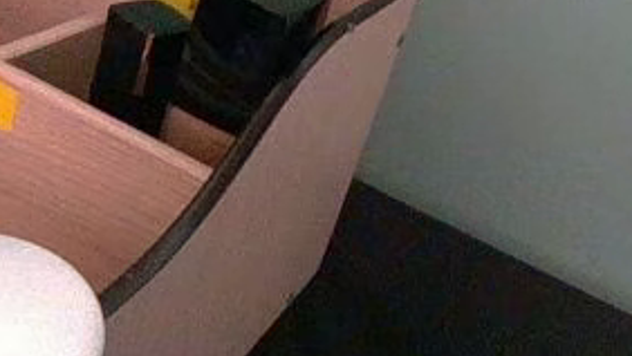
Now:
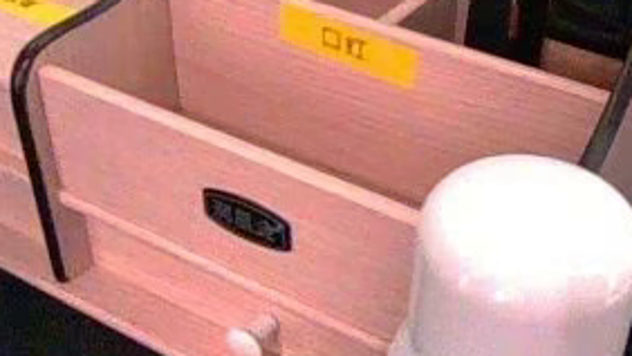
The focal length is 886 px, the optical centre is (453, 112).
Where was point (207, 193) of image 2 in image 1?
out of view
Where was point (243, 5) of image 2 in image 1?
out of view
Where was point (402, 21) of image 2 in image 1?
[21, 55]
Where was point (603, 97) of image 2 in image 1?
[205, 176]
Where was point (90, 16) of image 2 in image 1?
out of view
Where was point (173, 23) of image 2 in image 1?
out of view
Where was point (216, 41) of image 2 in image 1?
out of view
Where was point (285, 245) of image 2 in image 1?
out of view
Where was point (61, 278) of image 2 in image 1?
out of view
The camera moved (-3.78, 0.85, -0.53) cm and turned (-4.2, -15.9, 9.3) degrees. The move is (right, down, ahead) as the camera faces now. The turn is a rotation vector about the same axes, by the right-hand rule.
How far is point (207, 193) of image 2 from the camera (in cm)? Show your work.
In image 1: out of view, so can't triangulate
Depth by eye ~ 24.8 cm
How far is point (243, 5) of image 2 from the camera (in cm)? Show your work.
In image 1: out of view, so can't triangulate
Depth by eye ~ 28.7 cm
